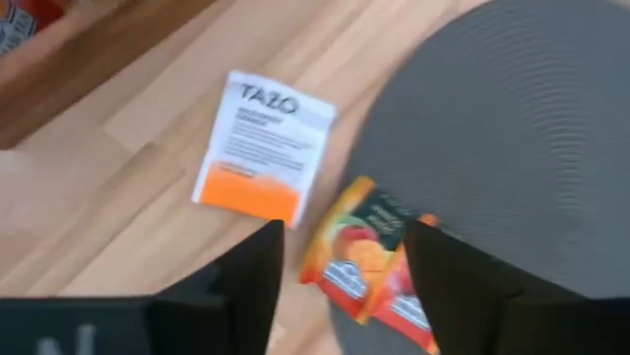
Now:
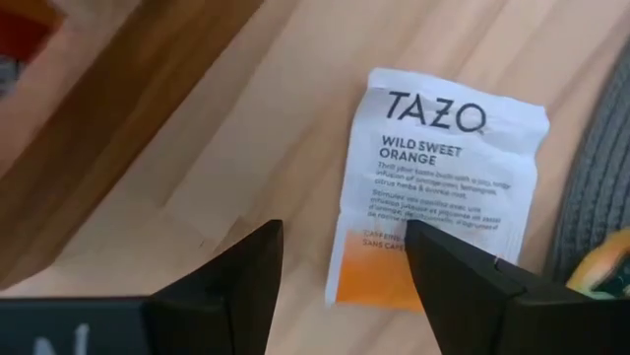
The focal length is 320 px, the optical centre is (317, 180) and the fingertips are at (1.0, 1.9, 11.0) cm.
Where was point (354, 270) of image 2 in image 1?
[214, 185]
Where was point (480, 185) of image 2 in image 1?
[292, 143]
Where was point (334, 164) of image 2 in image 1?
[210, 118]
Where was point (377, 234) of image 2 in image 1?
[229, 165]
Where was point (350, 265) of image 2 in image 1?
[211, 182]
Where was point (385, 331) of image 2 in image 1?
[232, 228]
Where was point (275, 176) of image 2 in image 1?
[173, 122]
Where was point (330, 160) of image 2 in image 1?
[208, 117]
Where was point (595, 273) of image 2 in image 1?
[349, 205]
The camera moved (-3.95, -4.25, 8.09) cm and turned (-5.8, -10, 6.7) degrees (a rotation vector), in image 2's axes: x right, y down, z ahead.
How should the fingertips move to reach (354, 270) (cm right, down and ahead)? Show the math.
Same point in image 1: (214, 185)
Lens distortion: small
Corrected for the turn = (214, 185) rotated by (5.8, 10, -6.7) degrees = (272, 161)
Shift in y = 161 − 270 = -109 px
Pixels from centre = 161 − 180 = -19 px
Depth = (focal length × move down − pixels from centre × move ahead) ÷ shift = (320 × (-4.25) − (-19) × 8.09) ÷ (-109) = (-1360 − (-153.71)) ÷ (-109) = -1206.29 ÷ (-109) = 11.1 cm
Right of the camera = (x − centre x) × depth ÷ focal length = (354 − 317) × 11.1 ÷ 320 = 1.3 cm
Down from the camera = (y − centre y) × depth ÷ focal length = (270 − 180) × 11.1 ÷ 320 = 3.1 cm
Offset = (right, down, depth) − fingertips = (1.3, 3.1, 11.1) − (1.0, 1.9, 11.0) = (0.3, 1.2, 0.1) cm
Would closing now pinch that exact spot? maybe
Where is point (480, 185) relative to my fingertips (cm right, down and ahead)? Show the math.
Same point in image 1: (292, 143)
Lens distortion: small
Corrected for the turn = (292, 143) rotated by (5.8, 10, -6.7) degrees = (342, 110)
Shift in x = 342 − 480 = -138 px
Pixels from centre = 342 − 317 = 25 px
Depth = (focal length × move right − pixels from centre × move ahead) ÷ shift = (320 × (-3.95) − 25 × 8.09) ÷ (-138) = (-1264 − 202.25) ÷ (-138) = -1466.25 ÷ (-138) = 10.6 cm
Right of the camera = (x − centre x) × depth ÷ focal length = (480 − 317) × 10.6 ÷ 320 = 5.4 cm
Down from the camera = (y − centre y) × depth ÷ focal length = (185 − 180) × 10.6 ÷ 320 = 0.2 cm
Offset = (right, down, depth) − fingertips = (5.4, 0.2, 10.6) − (1.0, 1.9, 11.0) = (4.4, -1.7, -0.4) cm
Would closing now pinch that exact spot? maybe
